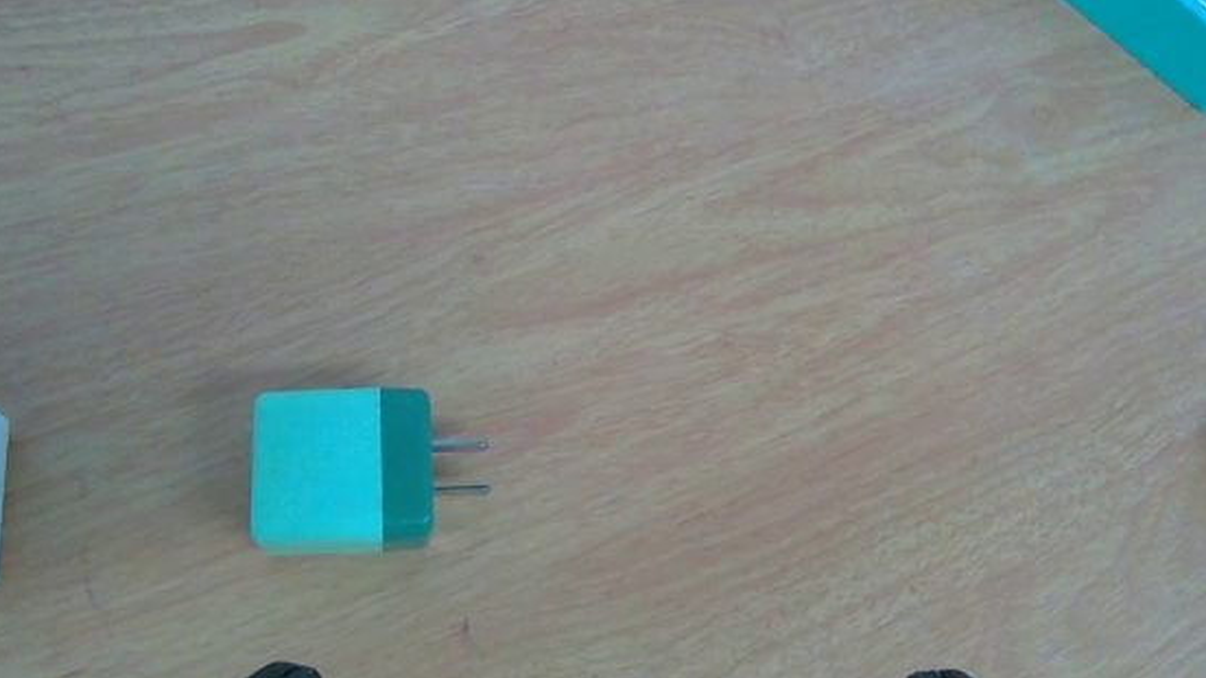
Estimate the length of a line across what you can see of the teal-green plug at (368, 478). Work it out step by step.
Actual size ~ 4.2 cm
Endpoints: (366, 387), (371, 551)
Size in pixels = sqrt((371 - 366)**2 + (551 - 387)**2) = 164 px
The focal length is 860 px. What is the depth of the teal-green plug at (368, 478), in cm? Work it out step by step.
Depth = focal length * actual size / size in pixels = 860 * 4.2 / 164 = 22.0 cm
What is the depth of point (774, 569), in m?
0.27
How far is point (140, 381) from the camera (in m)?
0.24
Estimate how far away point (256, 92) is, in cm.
27.5
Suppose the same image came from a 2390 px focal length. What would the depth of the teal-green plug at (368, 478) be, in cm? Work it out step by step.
Depth = focal length * actual size / size in pixels = 2390 * 4.2 / 164 = 61.2 cm
